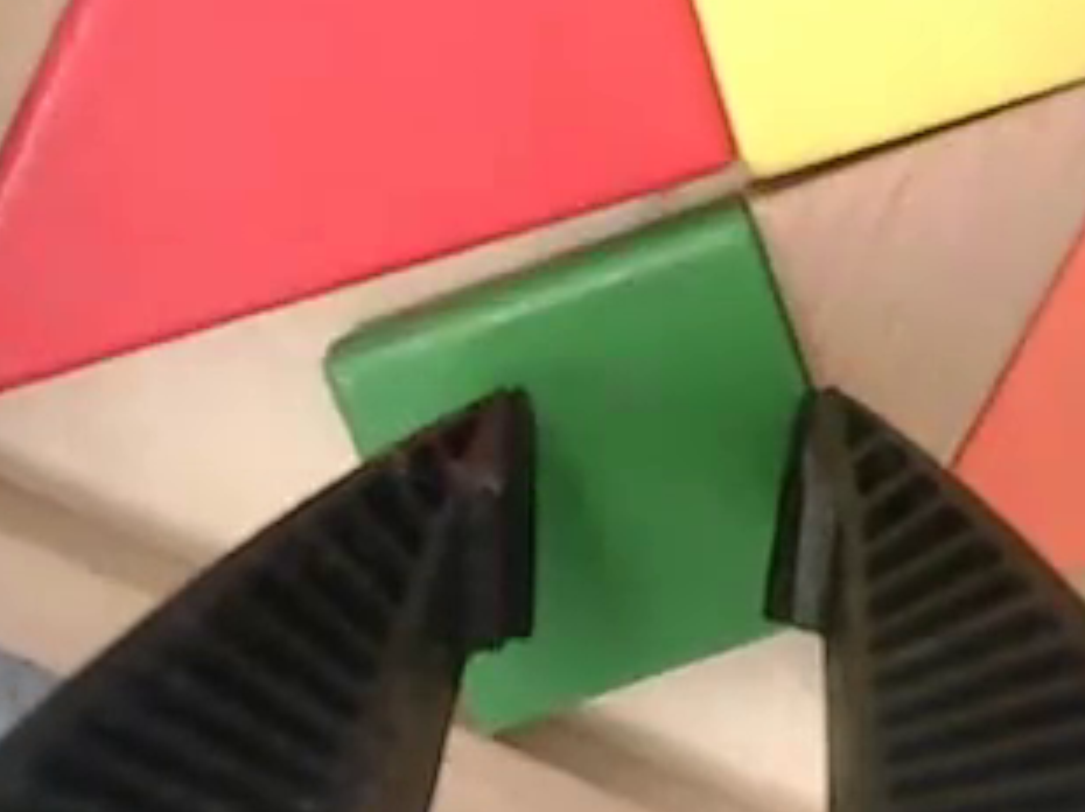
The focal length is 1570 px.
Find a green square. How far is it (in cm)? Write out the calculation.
Pixel: (649, 344)
Edge pixels: (531, 273), (668, 666)
Apparent size = sqrt((668 - 531)^2 + (666 - 273)^2) = 416 px
Physical size: about 3.6 cm
Depth = focal length * physical size / apparent size = 1570 * 3.6 / 416 = 13.6 cm
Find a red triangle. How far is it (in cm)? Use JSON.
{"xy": [376, 33], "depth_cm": 12.0}
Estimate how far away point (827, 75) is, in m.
0.12
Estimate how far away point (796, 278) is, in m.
0.13
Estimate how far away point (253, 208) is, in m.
0.12
